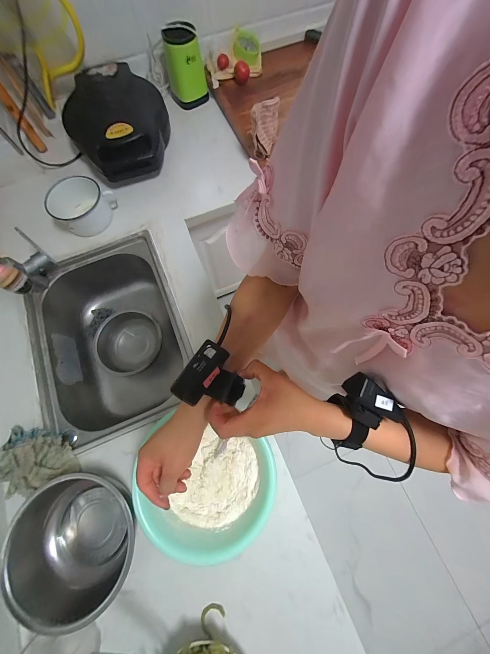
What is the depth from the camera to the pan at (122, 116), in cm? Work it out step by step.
Edge pixels: (116, 62), (115, 185)
Real size across the line of sight: about 38.6 cm
Apparent size = sqrt((116 - 115)^2 + (185 - 62)^2) = 123 px
Focal length: about 240 px
Distance from the camera = focal length * real size / apparent size = 240 * 38.6 / 123 = 75.3 cm
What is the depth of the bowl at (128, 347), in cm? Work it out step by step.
Edge pixels: (94, 343), (161, 343)
Real size across the line of sight: about 21.7 cm
Apparent size = 161 - 94 = 67 px
Distance from the camera = focal length * real size / apparent size = 240 * 21.7 / 67 = 77.7 cm
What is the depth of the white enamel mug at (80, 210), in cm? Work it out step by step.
Edge pixels: (53, 184), (108, 226)
Real size across the line of sight: about 20.1 cm
Apparent size = sqrt((108 - 53)^2 + (226 - 184)^2) = 69 px
Distance from the camera = focal length * real size / apparent size = 240 * 20.1 / 69 = 69.9 cm
